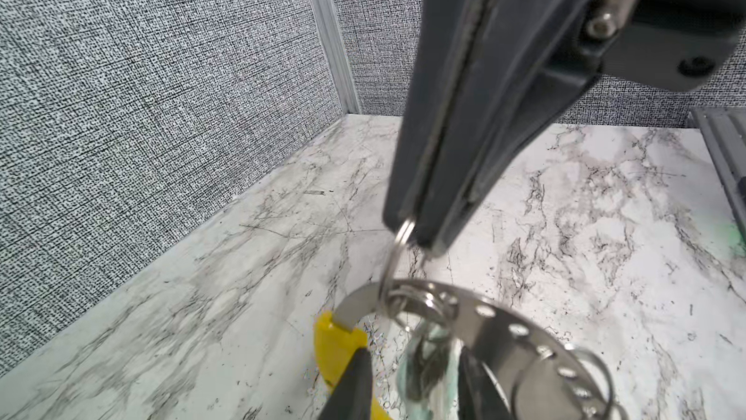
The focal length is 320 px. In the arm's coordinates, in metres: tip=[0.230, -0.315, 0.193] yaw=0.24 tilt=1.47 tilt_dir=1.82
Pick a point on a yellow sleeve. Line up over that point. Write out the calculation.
Yellow sleeve: pixel (337, 348)
Spot straight below the gripper: (409, 366)
Error right in the picture: about -0.023 m
Error up in the picture: about 0.007 m
Picture right, in the arm's axes = (cos(yaw), sin(yaw)) = (cos(0.24), sin(0.24)) = (0.971, 0.238)
Picture up, in the arm's axes = (-sin(yaw), cos(yaw)) = (-0.238, 0.971)
Move = error right * picture right + error up * picture up = -0.023 * (0.971, 0.238) + 0.007 * (-0.238, 0.971) = (-0.024, 0.001) m
Goal = tip + move = (0.230, -0.315) + (-0.024, 0.001) = (0.206, -0.314) m
Distance to move = sqrt((-0.024)^2 + 0.001^2) = 0.024 m
Lined up before the move (within 0.02 m)? 0.024 >= 0.02, so no
